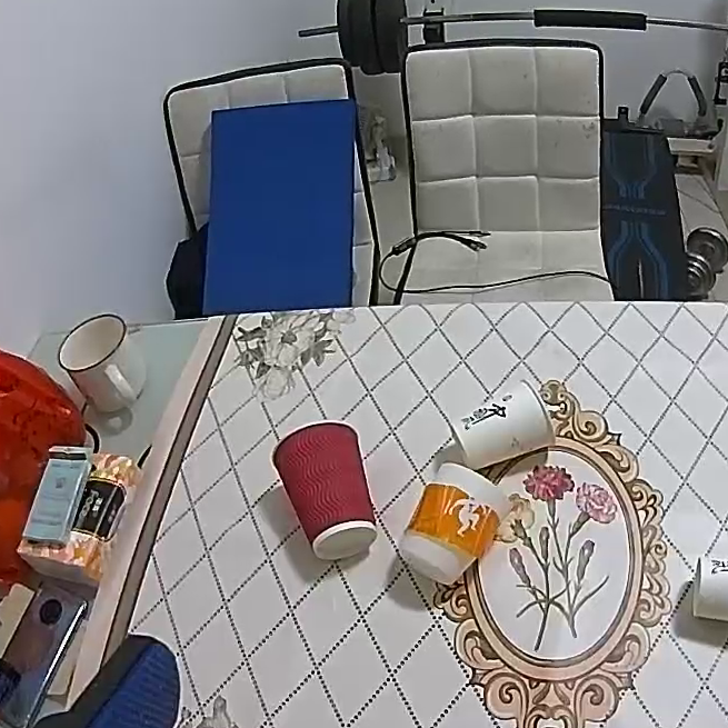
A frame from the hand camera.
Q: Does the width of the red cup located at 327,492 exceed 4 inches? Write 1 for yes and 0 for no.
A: 0
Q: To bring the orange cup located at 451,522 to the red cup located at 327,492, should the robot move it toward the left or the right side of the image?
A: left
